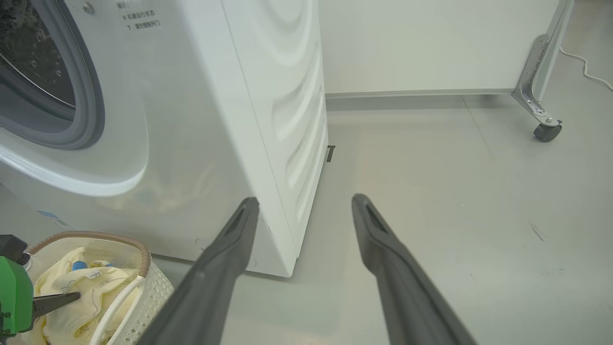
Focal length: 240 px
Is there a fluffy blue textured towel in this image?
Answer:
no
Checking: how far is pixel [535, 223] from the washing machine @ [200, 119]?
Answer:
Close to 23.6 inches.
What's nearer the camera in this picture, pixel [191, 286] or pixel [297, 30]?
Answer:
Pixel [191, 286] is closer to the camera.
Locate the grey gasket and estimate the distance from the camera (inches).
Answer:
[91, 95], 9.3 inches
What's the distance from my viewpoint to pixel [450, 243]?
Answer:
It's 17.0 inches away.
